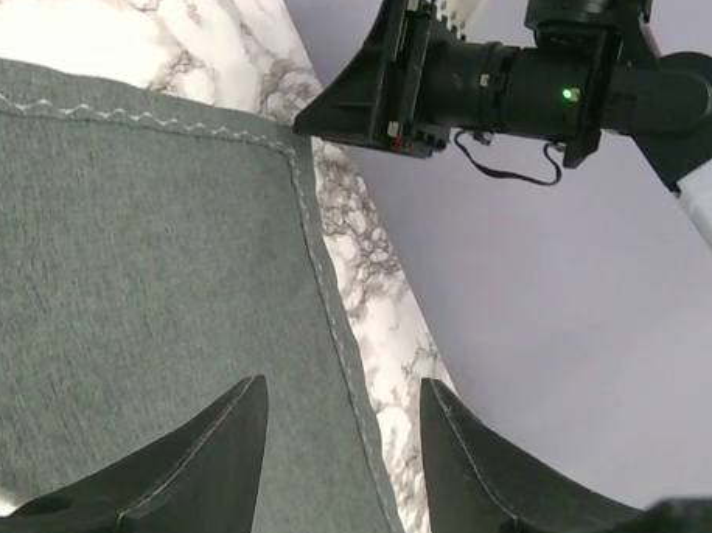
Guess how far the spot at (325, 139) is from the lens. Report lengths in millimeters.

~457 millimeters

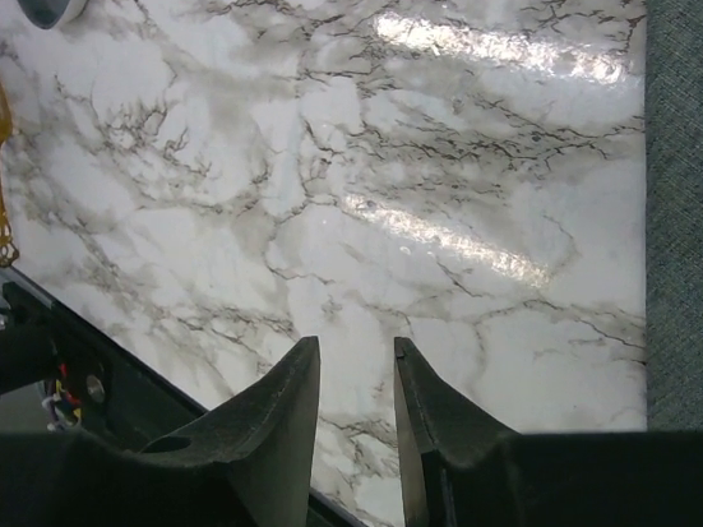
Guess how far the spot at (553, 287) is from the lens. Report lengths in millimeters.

~230 millimeters

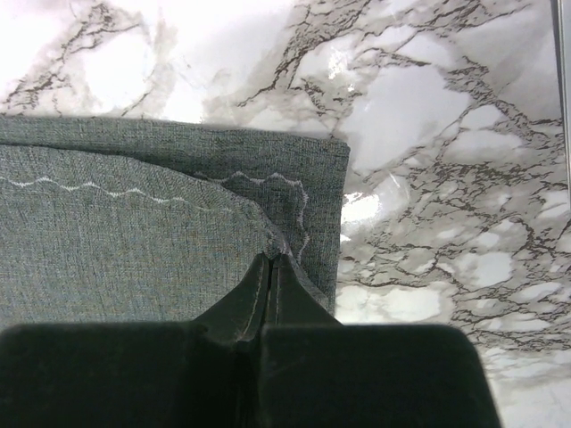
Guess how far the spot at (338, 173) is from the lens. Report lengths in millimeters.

~165 millimeters

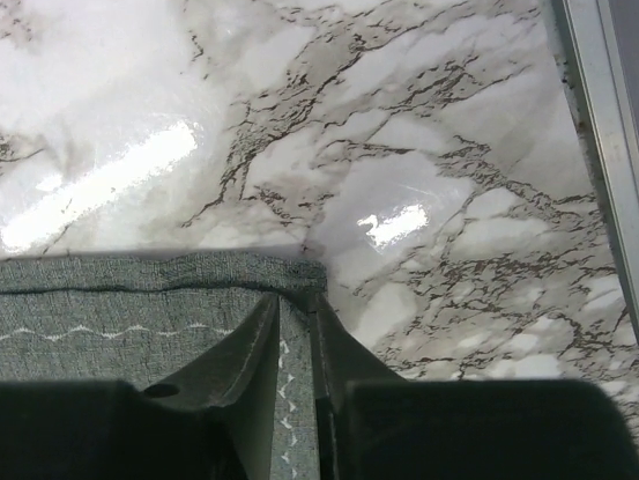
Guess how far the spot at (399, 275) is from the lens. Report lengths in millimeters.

~171 millimeters

